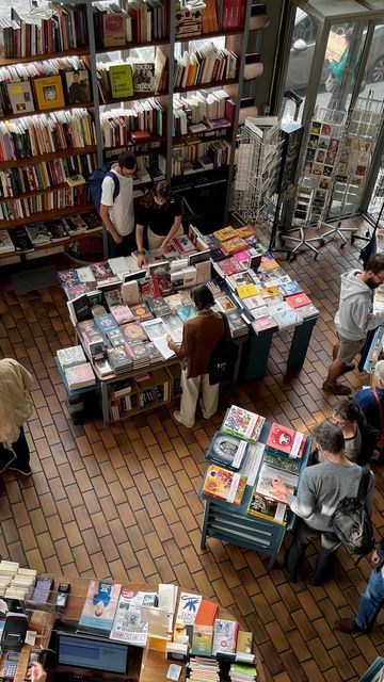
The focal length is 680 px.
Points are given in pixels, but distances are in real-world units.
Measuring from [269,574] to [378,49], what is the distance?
6.27 m

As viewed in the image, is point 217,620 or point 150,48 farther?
point 150,48

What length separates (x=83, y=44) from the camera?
6.80m

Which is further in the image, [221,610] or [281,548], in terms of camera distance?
[281,548]

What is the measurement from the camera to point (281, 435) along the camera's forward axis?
18.6 ft

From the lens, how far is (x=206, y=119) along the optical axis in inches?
316

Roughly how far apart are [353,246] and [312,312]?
239 centimetres

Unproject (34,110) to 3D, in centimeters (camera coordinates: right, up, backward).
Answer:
(-162, 237, -695)

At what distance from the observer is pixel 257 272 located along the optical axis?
7371mm

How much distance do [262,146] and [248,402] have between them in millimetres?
3050

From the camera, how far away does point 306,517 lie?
4969 millimetres

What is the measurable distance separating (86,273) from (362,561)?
3.93 m

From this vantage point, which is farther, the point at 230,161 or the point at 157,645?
the point at 230,161

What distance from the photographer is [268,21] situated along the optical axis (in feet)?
25.0

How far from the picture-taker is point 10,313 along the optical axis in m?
7.83

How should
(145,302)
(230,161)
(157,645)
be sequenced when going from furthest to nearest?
(230,161)
(145,302)
(157,645)

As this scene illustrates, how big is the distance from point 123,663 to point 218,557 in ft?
5.69

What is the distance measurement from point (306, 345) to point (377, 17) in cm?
371

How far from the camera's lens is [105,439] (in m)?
6.73

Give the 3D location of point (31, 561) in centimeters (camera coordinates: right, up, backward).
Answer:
(-138, -189, -580)

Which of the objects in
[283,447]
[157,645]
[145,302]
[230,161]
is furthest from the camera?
[230,161]

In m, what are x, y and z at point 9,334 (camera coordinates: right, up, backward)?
(-2.05, 0.08, -7.59)

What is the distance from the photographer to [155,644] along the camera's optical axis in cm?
436
